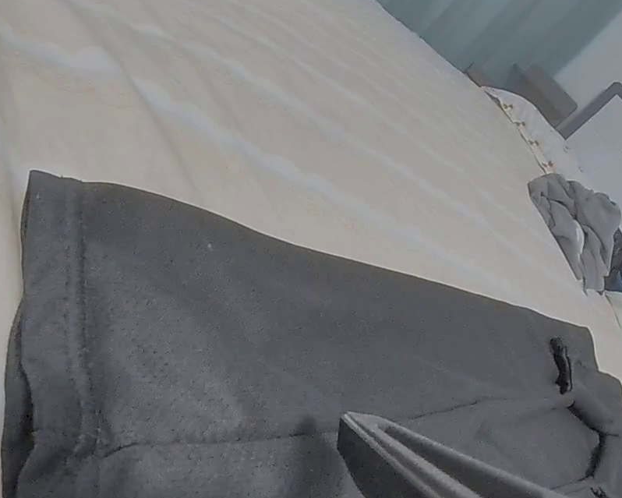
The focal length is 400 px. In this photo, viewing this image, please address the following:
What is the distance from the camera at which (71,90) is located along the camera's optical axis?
0.144 m

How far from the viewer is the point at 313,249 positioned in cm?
20.1

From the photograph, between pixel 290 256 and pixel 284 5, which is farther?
pixel 284 5

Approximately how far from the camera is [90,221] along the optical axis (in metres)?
0.109

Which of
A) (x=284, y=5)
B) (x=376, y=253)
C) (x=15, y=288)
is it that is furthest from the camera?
(x=284, y=5)

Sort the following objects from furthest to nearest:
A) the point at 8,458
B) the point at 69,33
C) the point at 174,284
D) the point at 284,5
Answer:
the point at 284,5, the point at 69,33, the point at 174,284, the point at 8,458

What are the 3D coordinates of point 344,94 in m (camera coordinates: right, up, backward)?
(0.035, 0.137, -0.362)

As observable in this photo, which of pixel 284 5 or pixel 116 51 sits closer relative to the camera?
pixel 116 51

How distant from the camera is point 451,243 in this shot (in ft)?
1.088

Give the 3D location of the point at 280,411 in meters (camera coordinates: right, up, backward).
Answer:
(-0.008, -0.053, -0.131)

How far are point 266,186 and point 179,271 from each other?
88 millimetres

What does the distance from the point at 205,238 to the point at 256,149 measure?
0.090 meters

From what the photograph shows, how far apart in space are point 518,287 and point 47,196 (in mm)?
424

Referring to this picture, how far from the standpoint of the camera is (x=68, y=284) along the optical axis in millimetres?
94

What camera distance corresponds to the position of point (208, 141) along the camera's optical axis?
18.9 centimetres

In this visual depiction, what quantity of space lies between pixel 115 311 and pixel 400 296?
0.155m

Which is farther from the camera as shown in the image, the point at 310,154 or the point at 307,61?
the point at 307,61

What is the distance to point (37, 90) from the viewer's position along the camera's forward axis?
131mm

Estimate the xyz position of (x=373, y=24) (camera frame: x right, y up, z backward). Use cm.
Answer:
(14.8, 43.5, -76.7)

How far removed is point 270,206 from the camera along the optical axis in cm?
19.4

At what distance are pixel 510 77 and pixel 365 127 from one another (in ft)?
6.283

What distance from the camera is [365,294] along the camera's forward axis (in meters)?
0.199

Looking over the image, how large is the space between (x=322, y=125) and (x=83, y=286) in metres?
0.228
